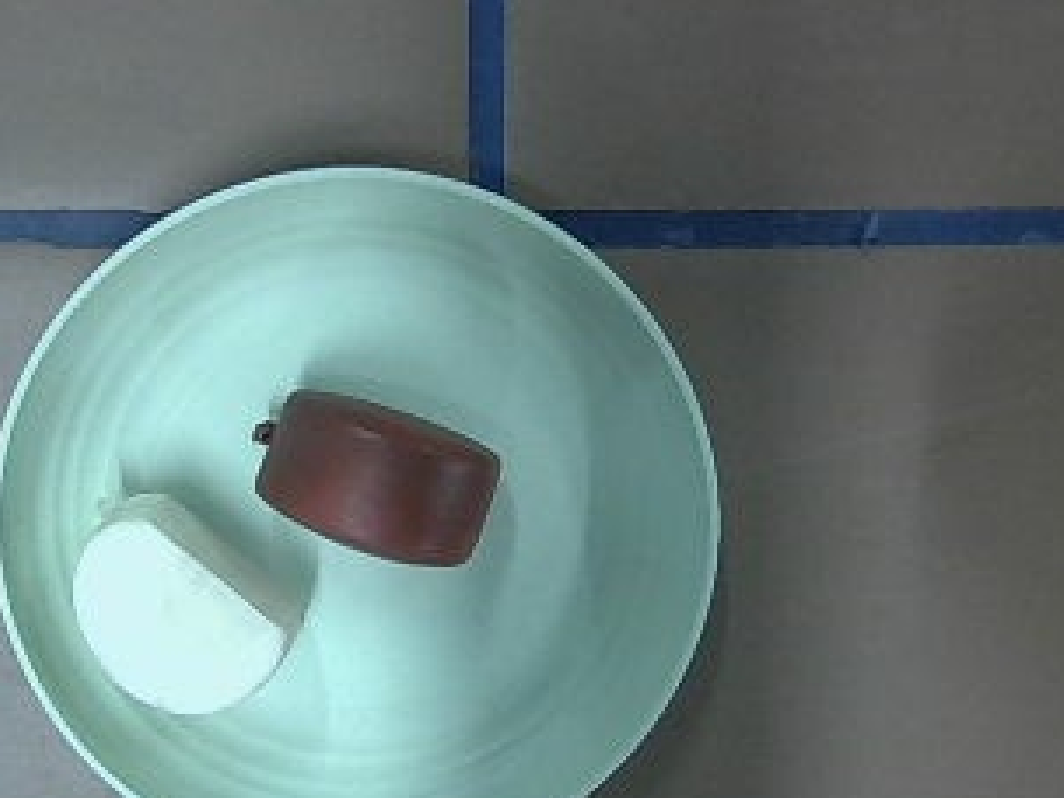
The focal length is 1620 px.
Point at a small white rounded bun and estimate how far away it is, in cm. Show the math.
Pixel: (190, 628)
Edges: (89, 541), (258, 689)
Size in pixels = sqrt((258 - 89)^2 + (689 - 541)^2) = 225 px
Physical size: about 6.0 cm
Depth = focal length * physical size / size in pixels = 1620 * 6.0 / 225 = 43.2 cm
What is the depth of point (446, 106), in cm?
44.6
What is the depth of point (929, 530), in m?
0.47
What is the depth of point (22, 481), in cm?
44.8
